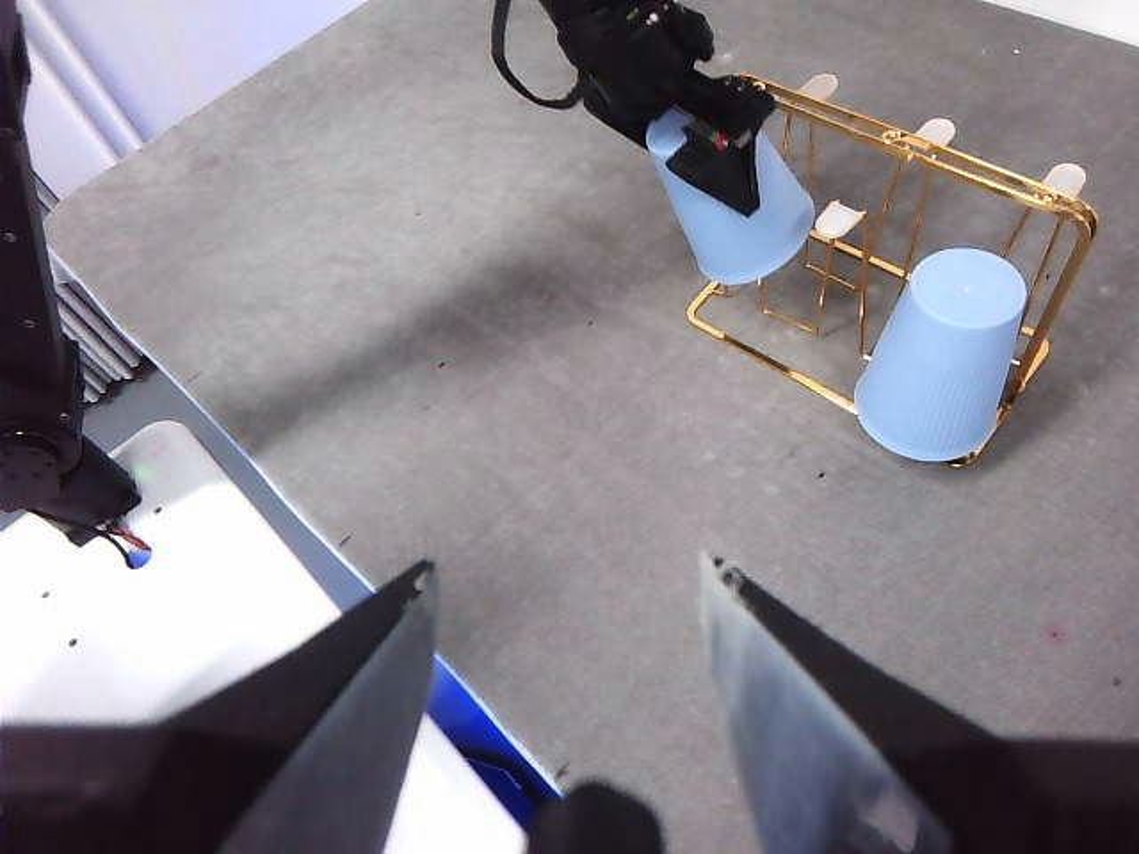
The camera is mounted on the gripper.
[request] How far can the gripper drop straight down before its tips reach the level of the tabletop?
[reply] 0.368 m
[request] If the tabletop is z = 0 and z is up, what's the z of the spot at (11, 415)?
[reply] 0.143 m
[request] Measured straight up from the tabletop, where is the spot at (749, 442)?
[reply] 0.000 m
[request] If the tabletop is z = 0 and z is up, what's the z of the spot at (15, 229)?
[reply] 0.246 m
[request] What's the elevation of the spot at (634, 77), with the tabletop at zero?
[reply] 0.224 m
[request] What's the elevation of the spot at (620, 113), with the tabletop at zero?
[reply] 0.201 m
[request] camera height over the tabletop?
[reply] 0.487 m
